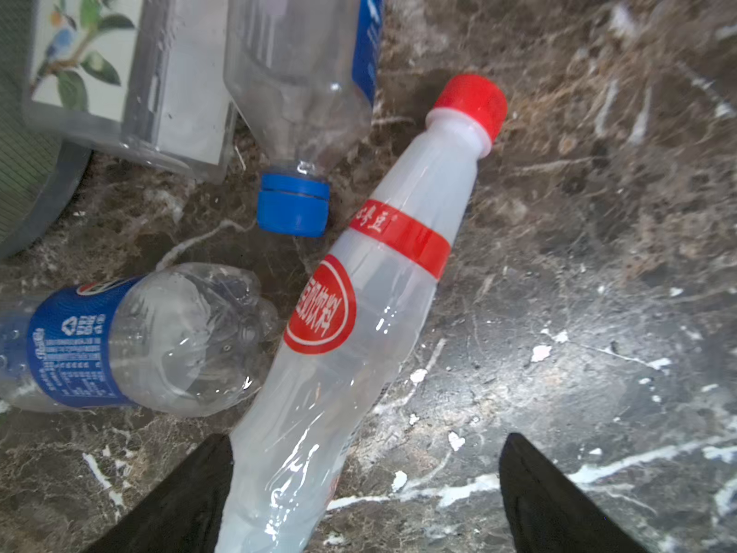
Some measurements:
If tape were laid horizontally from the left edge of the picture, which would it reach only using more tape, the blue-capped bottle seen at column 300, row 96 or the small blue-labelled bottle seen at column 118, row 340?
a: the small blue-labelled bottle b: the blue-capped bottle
b
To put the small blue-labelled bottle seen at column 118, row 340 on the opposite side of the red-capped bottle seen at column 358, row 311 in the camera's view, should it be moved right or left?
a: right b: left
a
